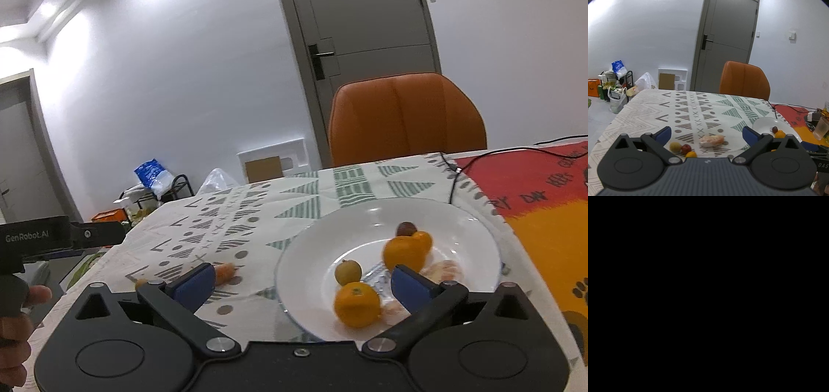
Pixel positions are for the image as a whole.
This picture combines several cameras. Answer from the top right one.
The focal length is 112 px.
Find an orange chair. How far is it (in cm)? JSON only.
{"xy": [744, 80], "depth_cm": 84.3}
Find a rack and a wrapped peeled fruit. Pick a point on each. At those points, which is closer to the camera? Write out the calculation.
Rack: at (616, 84), depth ≈ 130.8 cm
Wrapped peeled fruit: at (712, 140), depth ≈ 26.5 cm
Comparison: 26.5 < 130.8
Closer to the camera: wrapped peeled fruit
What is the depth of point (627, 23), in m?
1.078
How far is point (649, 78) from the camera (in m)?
1.410
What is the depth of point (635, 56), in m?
1.371
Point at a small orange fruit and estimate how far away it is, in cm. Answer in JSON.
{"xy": [691, 154], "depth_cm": 21.9}
